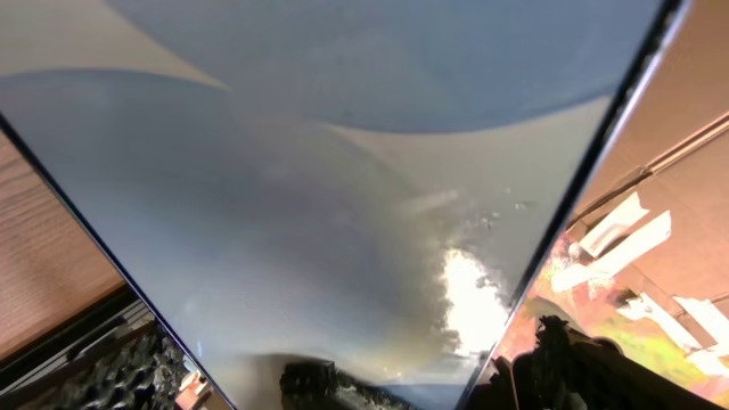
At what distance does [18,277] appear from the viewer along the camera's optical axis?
21.4cm

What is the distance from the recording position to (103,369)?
2.61 inches

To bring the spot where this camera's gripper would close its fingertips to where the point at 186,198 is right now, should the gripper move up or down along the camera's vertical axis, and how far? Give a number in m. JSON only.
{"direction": "up", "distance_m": 0.035}

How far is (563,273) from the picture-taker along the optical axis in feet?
3.14

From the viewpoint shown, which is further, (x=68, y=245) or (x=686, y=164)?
(x=686, y=164)

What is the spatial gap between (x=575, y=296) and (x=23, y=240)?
109.1 cm

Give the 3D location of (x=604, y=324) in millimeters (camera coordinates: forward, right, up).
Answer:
(965, 628, -312)

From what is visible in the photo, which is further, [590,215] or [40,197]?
[590,215]

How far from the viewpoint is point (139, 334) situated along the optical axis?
78mm

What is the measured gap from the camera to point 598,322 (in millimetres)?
971

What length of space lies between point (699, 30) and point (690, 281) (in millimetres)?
525

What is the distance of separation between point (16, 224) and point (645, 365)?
126.7 cm

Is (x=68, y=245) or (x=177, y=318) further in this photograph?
(x=68, y=245)

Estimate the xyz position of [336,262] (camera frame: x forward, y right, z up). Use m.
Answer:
(0.073, -0.006, -0.011)

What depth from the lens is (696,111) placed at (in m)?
0.66

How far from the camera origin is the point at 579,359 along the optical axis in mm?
79

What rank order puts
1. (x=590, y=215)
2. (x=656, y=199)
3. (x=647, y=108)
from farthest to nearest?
(x=590, y=215) → (x=656, y=199) → (x=647, y=108)

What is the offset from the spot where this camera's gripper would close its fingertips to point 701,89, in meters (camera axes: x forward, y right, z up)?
(0.548, 0.590, 0.238)

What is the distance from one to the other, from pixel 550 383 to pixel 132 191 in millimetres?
101

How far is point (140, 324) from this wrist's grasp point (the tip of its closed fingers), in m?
0.33

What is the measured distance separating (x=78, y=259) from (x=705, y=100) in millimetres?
915

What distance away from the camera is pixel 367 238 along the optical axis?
70 millimetres

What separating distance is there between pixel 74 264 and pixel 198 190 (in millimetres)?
253

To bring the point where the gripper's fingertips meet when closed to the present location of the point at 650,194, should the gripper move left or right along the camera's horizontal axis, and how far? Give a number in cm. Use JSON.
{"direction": "right", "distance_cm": 59.5}

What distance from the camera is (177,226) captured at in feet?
0.22

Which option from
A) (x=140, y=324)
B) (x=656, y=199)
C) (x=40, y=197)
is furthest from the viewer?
(x=656, y=199)

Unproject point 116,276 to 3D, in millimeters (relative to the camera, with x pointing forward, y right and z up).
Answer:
(304, -206, -58)
